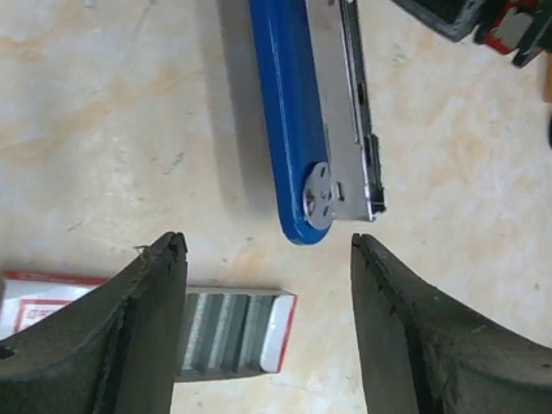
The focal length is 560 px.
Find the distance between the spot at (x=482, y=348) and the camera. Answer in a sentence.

The distance between the lens and the spot at (x=482, y=348) is 78mm.

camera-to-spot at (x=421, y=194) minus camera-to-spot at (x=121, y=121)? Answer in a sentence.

The extra depth of the spot at (x=421, y=194) over the spot at (x=121, y=121) is 122mm.

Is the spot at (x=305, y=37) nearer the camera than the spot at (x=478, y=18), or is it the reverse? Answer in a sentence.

For the spot at (x=305, y=37) versus the spot at (x=478, y=18), closer to the camera is the spot at (x=478, y=18).

